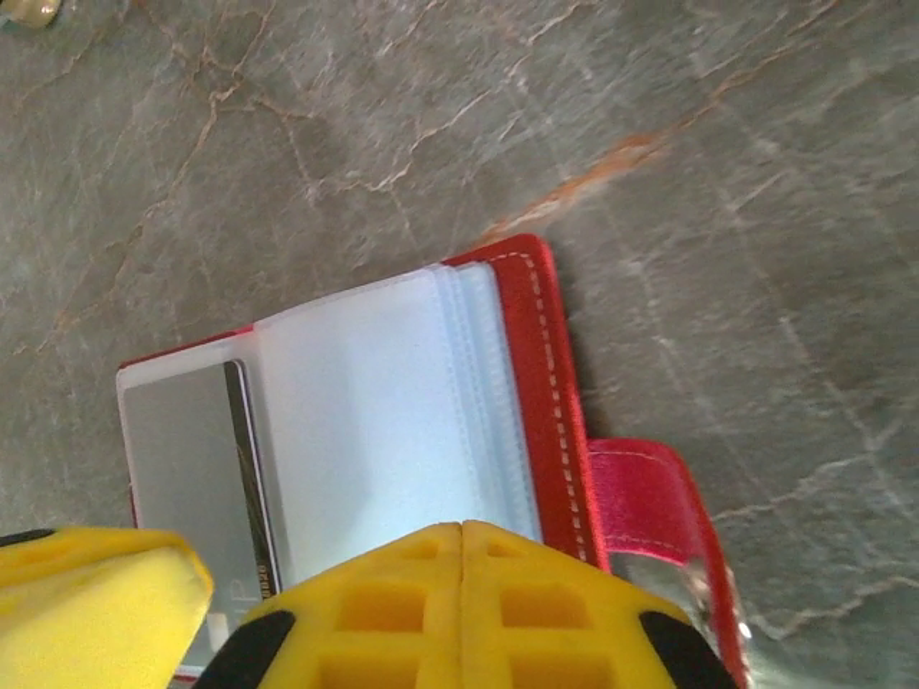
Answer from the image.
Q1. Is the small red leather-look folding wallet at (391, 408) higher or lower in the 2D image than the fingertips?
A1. higher

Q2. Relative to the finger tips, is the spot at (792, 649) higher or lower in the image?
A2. lower

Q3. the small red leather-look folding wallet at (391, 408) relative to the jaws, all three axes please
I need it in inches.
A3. left 0.6, then up 0.3, then forward 1.3

